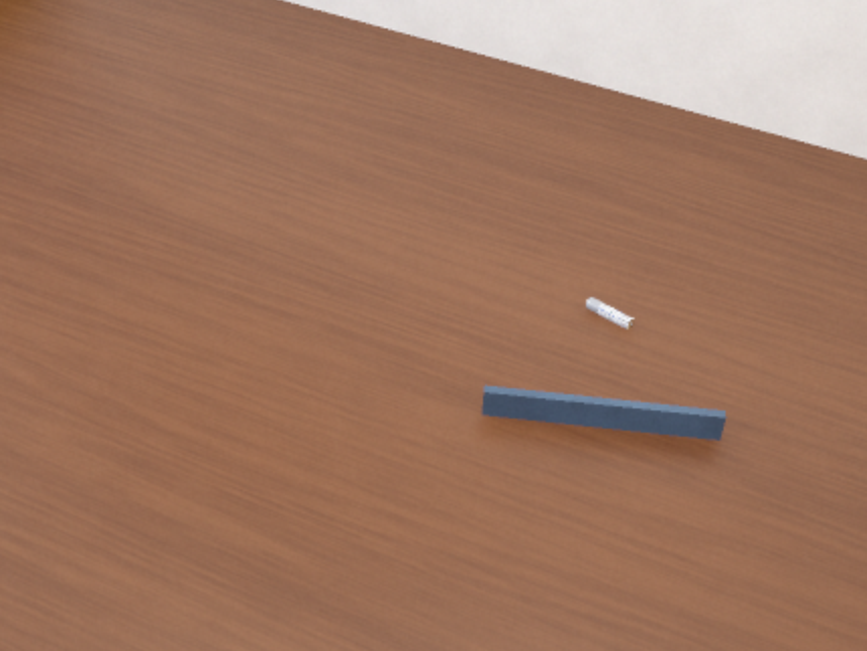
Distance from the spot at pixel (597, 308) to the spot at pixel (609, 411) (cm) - 14.6 centimetres
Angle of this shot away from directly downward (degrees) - 52 degrees
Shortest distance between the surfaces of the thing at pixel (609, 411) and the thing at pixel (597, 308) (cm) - 11.8 centimetres
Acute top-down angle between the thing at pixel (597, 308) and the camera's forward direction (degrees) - 51 degrees
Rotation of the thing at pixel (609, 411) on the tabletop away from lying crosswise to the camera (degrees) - 6 degrees
